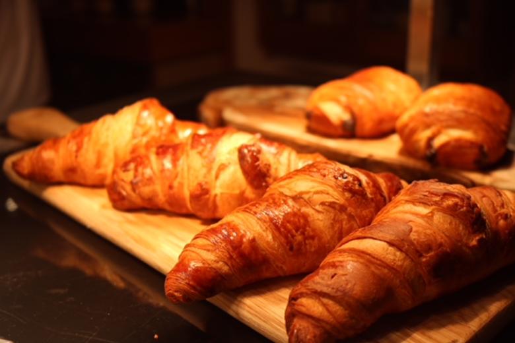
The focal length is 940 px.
depth to point [148, 126] (centimetres): 64.2
distance from camera to point [348, 292] (centimetres): 45.9
viewer distance to the baked croissant at pixel [280, 230] (centimetres): 51.0
Euclidean point [148, 126]–the baked croissant at pixel [280, 230] (centimetres): 17.1
depth to point [165, 235] (centimetres): 57.7
